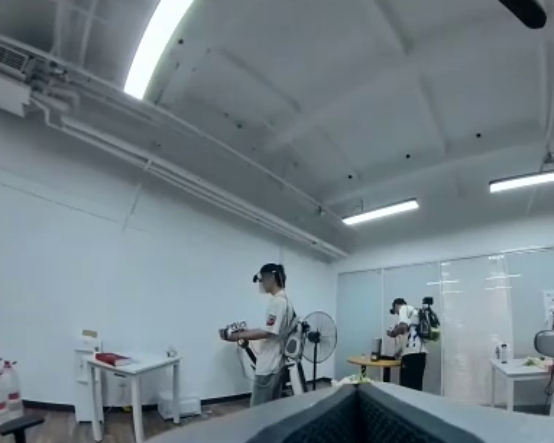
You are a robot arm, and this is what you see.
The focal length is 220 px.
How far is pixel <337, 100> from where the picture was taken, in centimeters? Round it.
259 cm.
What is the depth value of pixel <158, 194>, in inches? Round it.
125 in.
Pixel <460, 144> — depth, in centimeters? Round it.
248 cm.
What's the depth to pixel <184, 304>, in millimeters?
2879 mm.
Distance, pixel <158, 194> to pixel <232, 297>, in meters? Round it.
1.81 m.
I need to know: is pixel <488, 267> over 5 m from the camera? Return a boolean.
False
